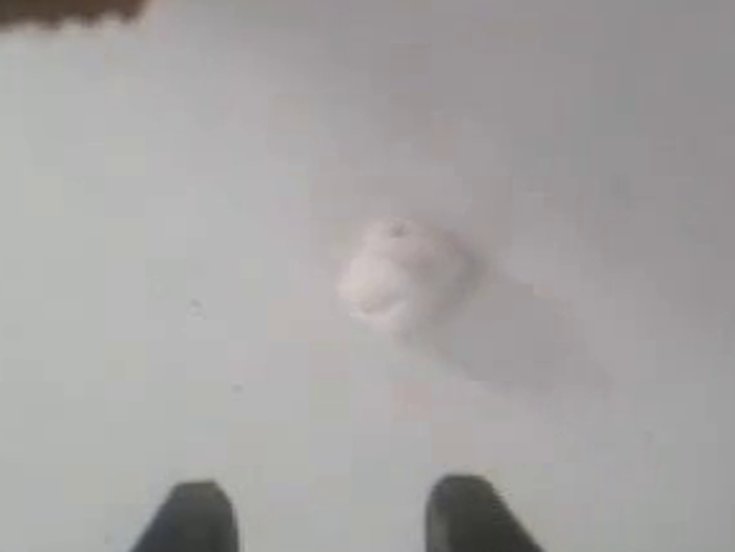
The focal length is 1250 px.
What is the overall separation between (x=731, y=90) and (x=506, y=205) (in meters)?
0.044

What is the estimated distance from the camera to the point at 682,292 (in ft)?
0.777

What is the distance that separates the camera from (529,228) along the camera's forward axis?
9.30 inches

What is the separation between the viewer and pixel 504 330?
24.0 centimetres

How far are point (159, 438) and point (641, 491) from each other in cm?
9.4

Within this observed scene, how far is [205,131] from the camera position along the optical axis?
236mm

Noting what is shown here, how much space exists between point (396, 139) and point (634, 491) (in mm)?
81

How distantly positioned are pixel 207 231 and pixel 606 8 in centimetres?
8.4

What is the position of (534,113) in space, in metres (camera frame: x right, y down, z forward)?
(0.031, -0.030, 0.232)

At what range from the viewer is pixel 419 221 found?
237mm

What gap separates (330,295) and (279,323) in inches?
0.45

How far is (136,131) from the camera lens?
0.776ft

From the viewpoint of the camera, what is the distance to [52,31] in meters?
0.233

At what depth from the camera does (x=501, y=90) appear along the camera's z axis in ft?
0.759

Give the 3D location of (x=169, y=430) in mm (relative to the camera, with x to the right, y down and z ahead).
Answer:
(-39, 31, 248)

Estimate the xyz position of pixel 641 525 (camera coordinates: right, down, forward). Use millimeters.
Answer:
(52, 48, 246)

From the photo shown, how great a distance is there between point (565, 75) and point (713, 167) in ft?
0.104

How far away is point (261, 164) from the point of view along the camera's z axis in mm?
237
